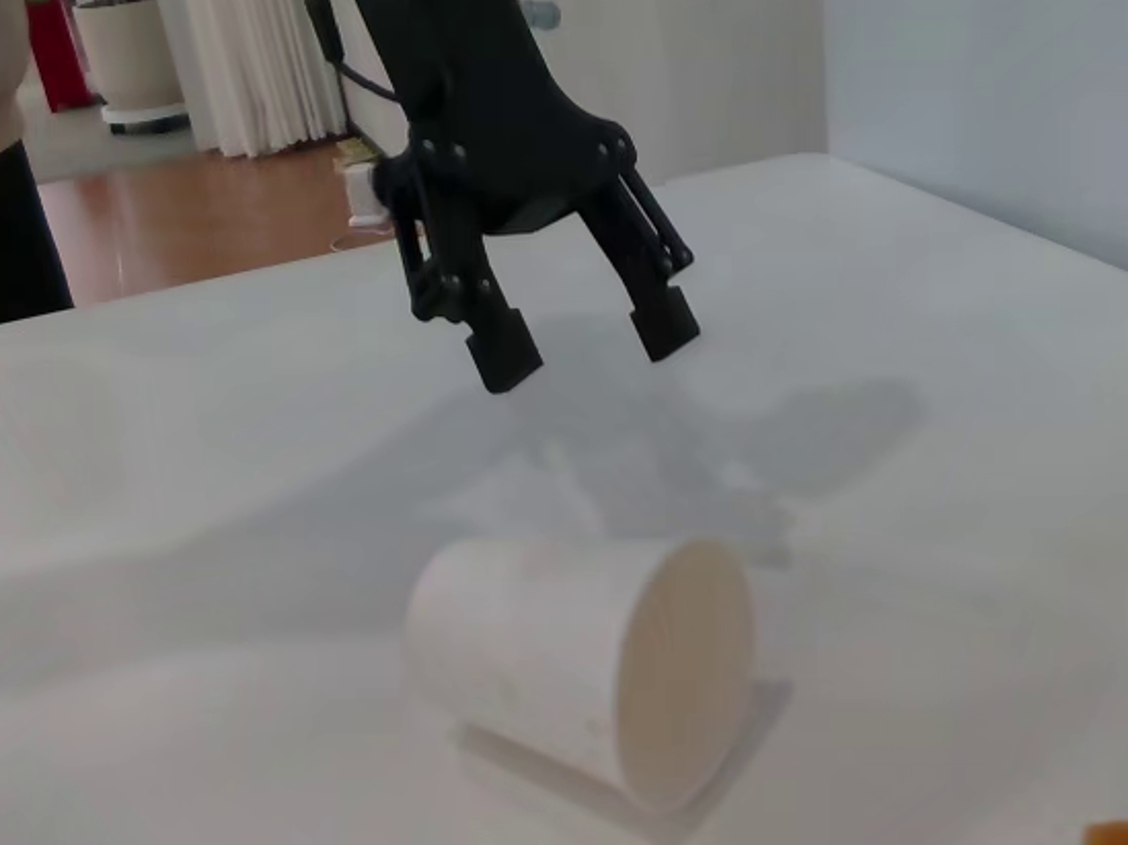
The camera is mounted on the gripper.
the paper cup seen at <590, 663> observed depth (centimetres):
31.1
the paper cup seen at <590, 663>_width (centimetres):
5.9
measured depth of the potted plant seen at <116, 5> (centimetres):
373.0
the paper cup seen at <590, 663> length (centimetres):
9.7
